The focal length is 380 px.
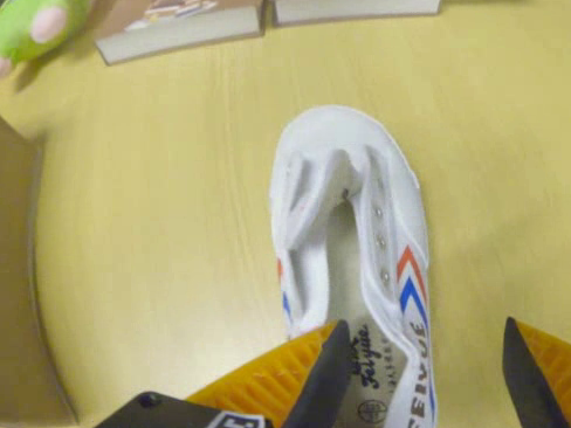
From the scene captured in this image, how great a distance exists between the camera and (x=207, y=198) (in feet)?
0.91

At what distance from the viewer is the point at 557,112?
0.26 metres

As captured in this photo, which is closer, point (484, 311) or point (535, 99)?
point (484, 311)

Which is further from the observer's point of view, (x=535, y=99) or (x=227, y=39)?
(x=227, y=39)

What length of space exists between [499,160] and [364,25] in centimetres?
20.5

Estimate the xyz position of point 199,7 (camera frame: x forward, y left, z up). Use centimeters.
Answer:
(30.7, 10.1, 20.8)

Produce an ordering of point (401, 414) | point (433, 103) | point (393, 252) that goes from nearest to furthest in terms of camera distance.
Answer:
point (401, 414) < point (393, 252) < point (433, 103)

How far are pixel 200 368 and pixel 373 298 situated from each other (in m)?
0.14

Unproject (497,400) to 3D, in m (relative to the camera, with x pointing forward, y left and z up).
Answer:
(0.190, -0.119, -0.142)

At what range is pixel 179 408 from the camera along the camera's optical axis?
8.9 centimetres

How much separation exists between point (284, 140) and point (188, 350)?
17.0 centimetres

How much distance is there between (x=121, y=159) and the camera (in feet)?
1.00

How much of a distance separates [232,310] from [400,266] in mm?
118

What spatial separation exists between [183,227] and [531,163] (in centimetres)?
26.7

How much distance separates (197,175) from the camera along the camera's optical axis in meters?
0.28

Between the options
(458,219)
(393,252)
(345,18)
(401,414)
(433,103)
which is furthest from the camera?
(345,18)

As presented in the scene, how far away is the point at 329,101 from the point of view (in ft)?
0.96

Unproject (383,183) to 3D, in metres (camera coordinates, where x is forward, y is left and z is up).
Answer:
(0.207, -0.054, 0.020)

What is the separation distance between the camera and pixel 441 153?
0.855 feet

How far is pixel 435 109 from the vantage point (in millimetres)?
277

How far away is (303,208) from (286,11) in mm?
256

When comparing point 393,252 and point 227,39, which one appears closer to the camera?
point 393,252

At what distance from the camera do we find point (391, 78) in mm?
296
